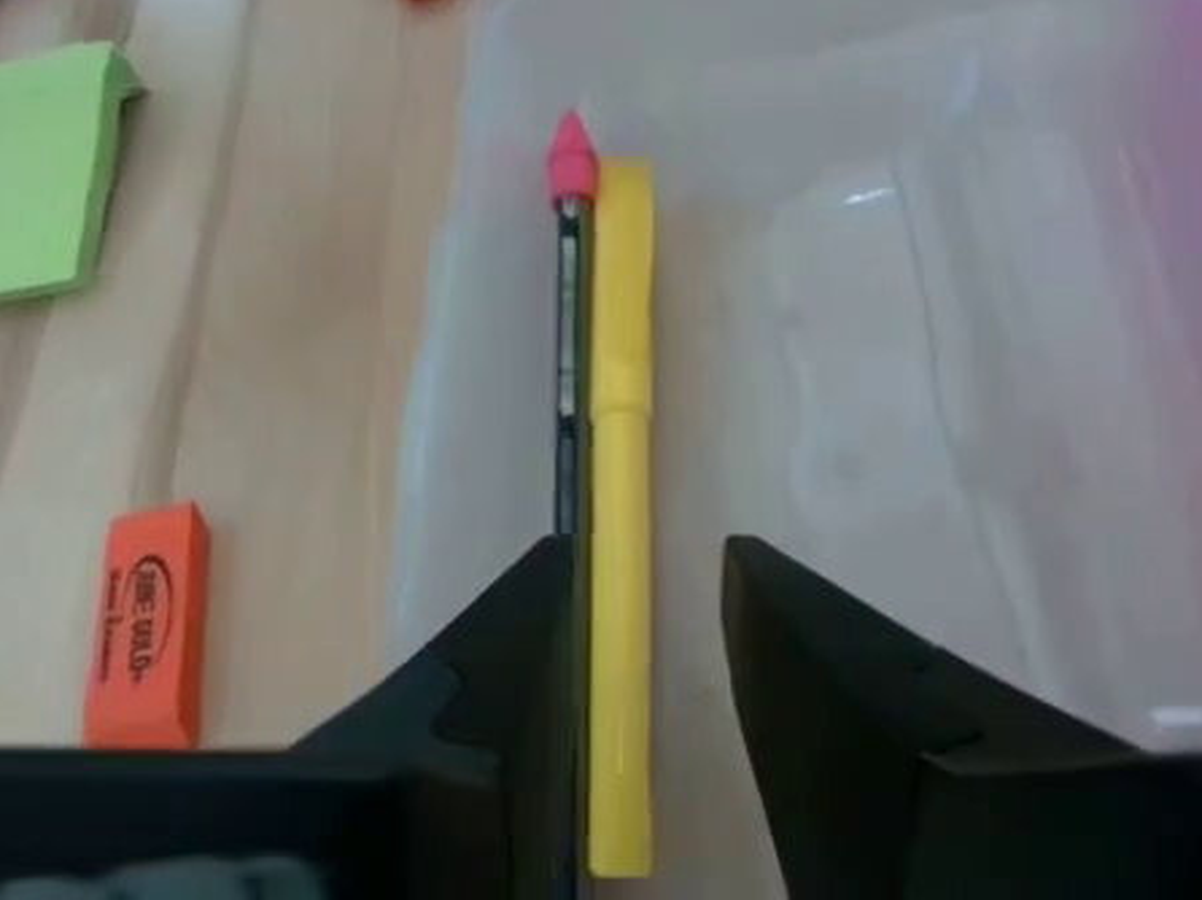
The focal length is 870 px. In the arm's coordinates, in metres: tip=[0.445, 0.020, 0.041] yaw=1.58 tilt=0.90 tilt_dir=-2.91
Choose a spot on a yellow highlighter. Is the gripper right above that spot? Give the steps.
Yellow highlighter: at (621, 513)
Going straight down, the gripper lands at: (695, 651)
Gap right in the image ≈ -0.010 m
Gap up in the image ≈ 0.022 m
Image right, in the arm's axes = (cos(yaw), sin(yaw)) = (cos(1.58), sin(1.58)) = (-0.009, 1.000)
Image up, in the arm's axes = (-sin(yaw), cos(yaw)) = (-1.000, -0.009)
Move = gap right * image right + gap up * image up = -0.010 * (-0.009, 1.000) + 0.022 * (-1.000, -0.009) = (-0.022, -0.010) m
Target = tip + move = (0.445, 0.020) + (-0.022, -0.010) = (0.423, 0.010) m
Distance to move = sqrt((-0.022)^2 + (-0.010)^2) = 0.024 m
Lined up (within 0.02 m)? 0.024 >= 0.02, so no
